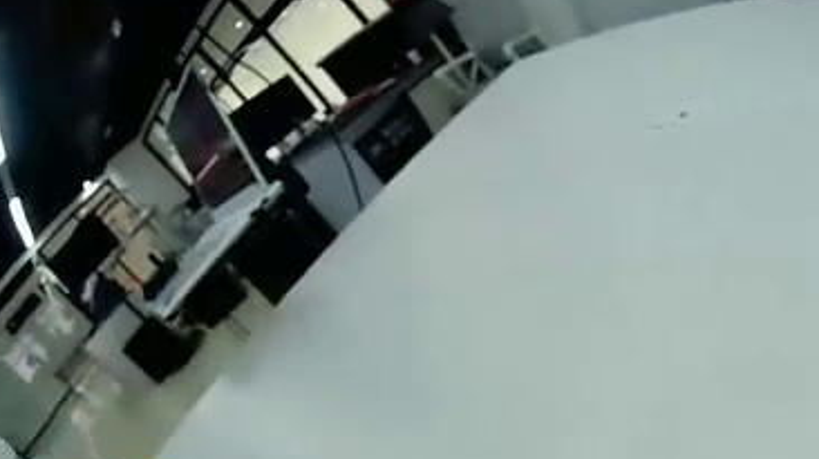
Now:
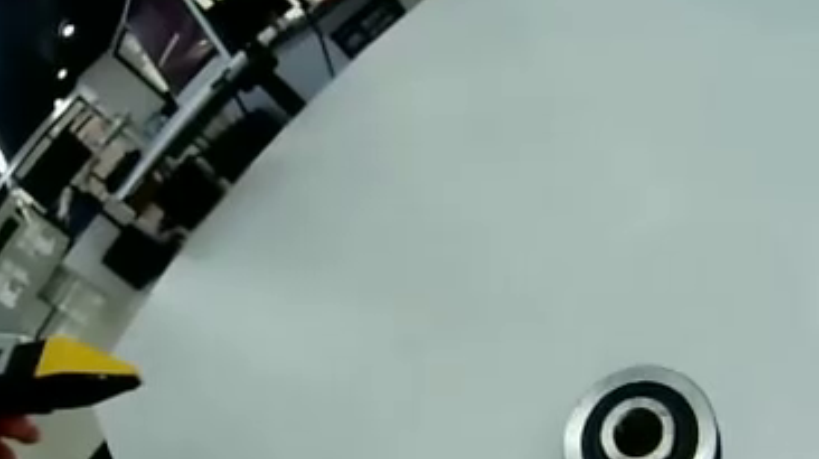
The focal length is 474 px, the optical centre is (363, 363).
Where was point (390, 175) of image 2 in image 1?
[418, 334]
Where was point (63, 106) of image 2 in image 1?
[91, 188]
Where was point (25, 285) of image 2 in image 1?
[43, 361]
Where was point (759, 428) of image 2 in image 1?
out of view
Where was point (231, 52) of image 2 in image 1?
[267, 179]
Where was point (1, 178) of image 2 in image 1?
[27, 252]
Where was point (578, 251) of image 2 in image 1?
[570, 427]
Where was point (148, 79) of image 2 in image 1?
[175, 170]
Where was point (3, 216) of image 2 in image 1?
[27, 290]
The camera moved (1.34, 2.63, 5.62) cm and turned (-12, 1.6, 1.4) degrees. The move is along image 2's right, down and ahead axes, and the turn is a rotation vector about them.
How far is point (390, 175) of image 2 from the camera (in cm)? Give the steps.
Match in image 1: (418, 334)
Lens distortion: too large to triangulate
Depth by eye ~ 29.9 cm
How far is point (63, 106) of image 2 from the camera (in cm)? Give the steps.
Match in image 1: (91, 188)
Lens distortion: too large to triangulate
Depth by eye ~ 377.6 cm
